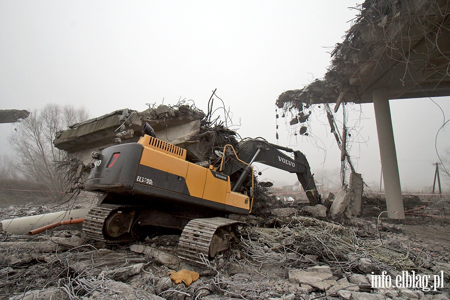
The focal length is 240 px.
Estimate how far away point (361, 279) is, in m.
2.400
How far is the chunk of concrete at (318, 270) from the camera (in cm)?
268.9
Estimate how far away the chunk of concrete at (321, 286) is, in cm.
227.5
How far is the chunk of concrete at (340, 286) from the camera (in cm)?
222.7
